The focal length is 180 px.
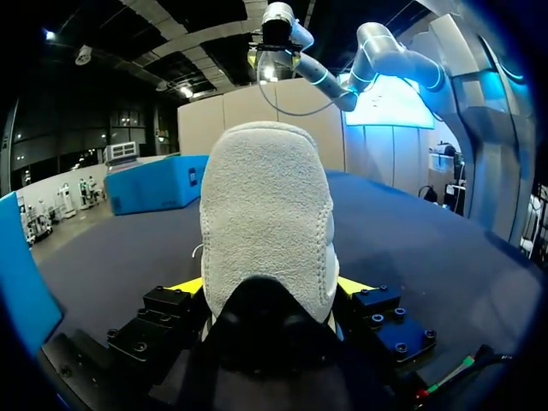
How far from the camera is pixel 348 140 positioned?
6.677 ft

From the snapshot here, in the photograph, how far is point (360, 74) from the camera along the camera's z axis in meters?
0.48

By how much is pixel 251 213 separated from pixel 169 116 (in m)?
7.59

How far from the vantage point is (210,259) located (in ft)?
0.27

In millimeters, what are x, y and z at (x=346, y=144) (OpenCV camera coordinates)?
(935, -830, 2056)

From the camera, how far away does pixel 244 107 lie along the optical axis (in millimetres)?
2166

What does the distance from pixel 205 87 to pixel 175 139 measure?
2236 millimetres

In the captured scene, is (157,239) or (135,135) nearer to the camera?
(157,239)

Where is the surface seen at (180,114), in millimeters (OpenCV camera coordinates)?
(-1474, -1527, 2332)

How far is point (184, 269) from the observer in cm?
18.4

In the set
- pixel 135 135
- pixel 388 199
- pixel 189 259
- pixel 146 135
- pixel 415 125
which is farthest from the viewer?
pixel 146 135

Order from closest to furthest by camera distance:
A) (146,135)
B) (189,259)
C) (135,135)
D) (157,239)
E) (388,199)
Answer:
(189,259) < (157,239) < (388,199) < (135,135) < (146,135)

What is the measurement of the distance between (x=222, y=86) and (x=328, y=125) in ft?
17.04

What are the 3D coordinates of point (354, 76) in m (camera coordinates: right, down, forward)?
(0.325, -0.526, 0.517)

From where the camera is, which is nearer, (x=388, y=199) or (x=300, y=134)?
(x=300, y=134)

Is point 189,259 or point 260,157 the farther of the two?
point 189,259

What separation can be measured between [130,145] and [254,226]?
350.7cm

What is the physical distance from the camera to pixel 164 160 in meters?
0.41

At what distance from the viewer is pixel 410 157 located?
1.94 meters

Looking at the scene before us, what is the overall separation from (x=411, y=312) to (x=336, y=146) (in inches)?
89.21

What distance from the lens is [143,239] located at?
0.27 m

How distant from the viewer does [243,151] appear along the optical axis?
81 millimetres
